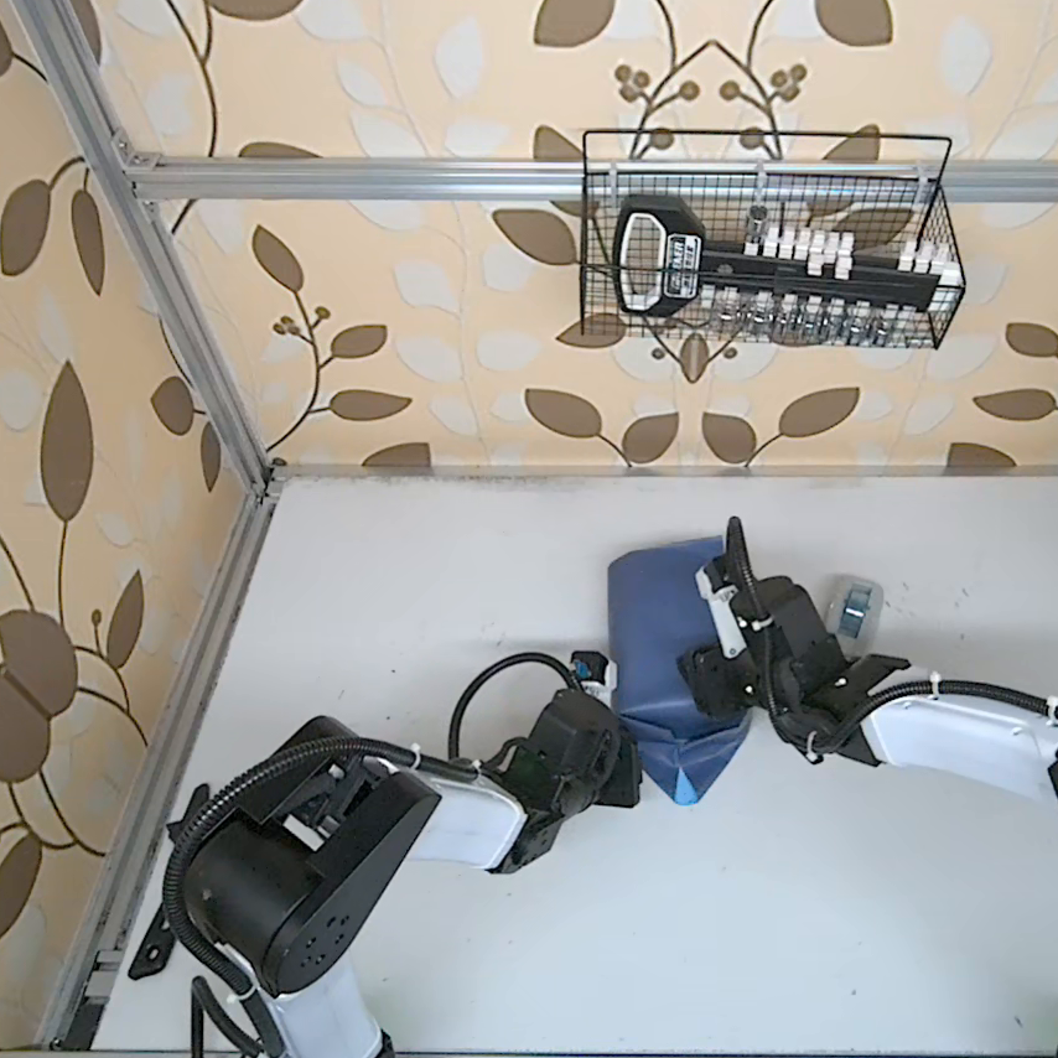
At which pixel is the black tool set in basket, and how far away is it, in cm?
(777, 281), 86.5 cm
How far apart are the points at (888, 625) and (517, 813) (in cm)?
56.3
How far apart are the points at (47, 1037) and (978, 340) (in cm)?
122.0
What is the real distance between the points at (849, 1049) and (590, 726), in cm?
36.6
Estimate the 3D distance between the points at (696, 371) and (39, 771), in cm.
81.9
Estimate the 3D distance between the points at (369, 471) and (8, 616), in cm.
52.6
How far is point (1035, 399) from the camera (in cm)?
116.6
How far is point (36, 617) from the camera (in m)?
0.83
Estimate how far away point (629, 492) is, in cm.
122.4
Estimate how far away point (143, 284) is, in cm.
101.1
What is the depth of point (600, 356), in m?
1.12
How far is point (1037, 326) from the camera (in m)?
1.09
